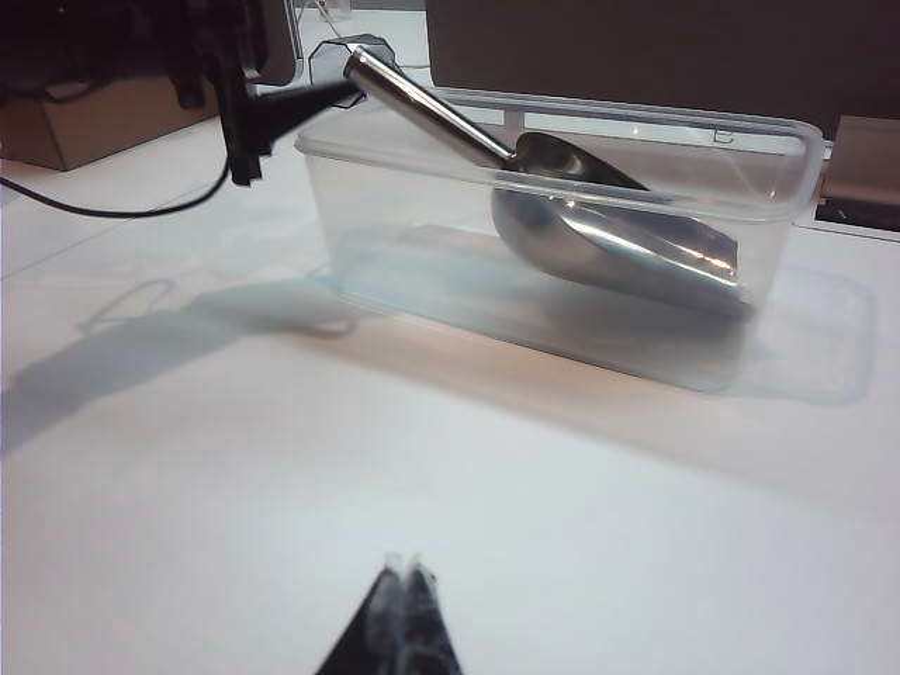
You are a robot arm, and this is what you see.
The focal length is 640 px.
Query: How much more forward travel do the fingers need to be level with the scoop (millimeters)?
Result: 223
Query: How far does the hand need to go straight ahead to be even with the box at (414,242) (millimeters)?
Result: 294
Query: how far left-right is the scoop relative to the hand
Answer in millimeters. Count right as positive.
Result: +116
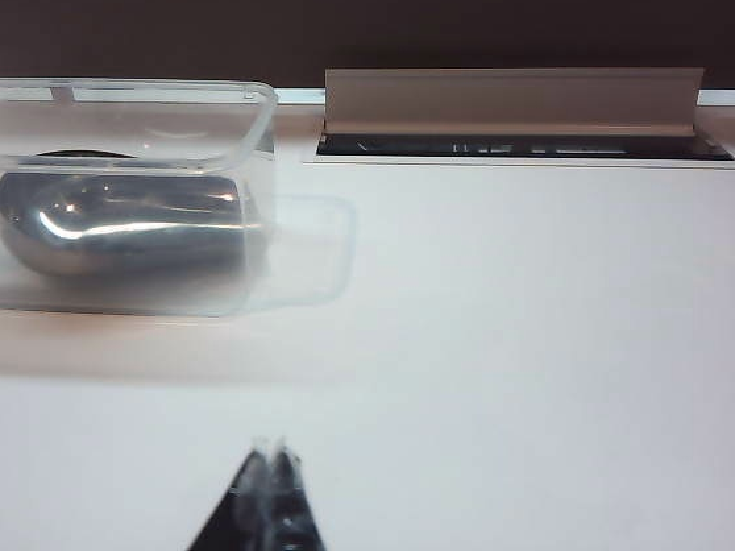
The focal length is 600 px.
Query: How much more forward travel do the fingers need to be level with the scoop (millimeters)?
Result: 237
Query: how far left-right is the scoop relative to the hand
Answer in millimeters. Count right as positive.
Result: -137
